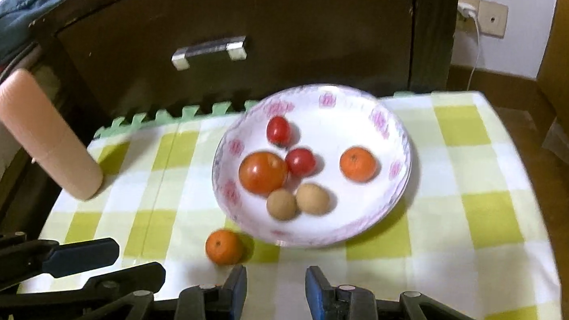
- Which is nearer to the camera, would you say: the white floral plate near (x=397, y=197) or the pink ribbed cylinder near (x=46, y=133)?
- The white floral plate
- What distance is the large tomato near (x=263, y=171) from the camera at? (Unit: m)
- ~0.257 meters
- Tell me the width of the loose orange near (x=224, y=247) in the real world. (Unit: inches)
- ~1.4 inches
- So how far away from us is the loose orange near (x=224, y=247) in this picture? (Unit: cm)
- ~25.0 centimeters
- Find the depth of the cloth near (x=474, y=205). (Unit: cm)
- ~23.4 centimeters
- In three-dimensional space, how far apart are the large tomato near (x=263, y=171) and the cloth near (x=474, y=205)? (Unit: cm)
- ~19.8 centimeters
